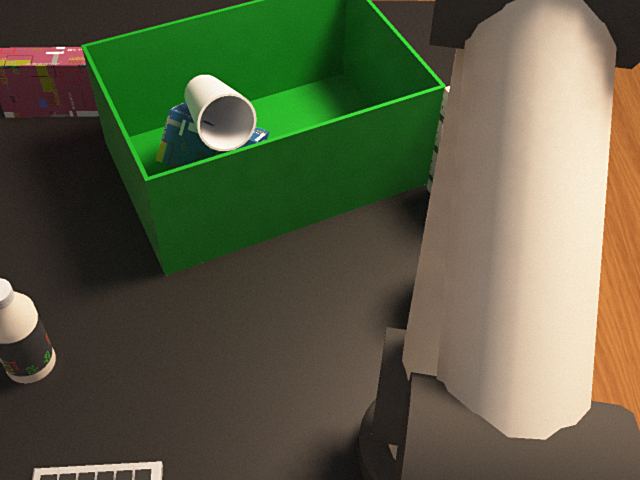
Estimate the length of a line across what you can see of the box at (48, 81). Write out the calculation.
Physical span ≈ 10.1 cm
Edges: (48, 47), (49, 116)
Span in pixels = sqrt((49 - 48)^2 + (116 - 47)^2) = 69 px
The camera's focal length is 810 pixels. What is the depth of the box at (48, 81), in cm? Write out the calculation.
Distance = focal length * physical span / span in pixels = 810 * 10.1 / 69 = 118.6 cm
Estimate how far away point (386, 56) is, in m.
1.099
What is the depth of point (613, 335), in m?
2.040
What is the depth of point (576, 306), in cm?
41.2
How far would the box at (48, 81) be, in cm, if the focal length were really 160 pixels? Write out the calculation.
Distance = focal length * physical span / span in pixels = 160 * 10.1 / 69 = 23.4 cm
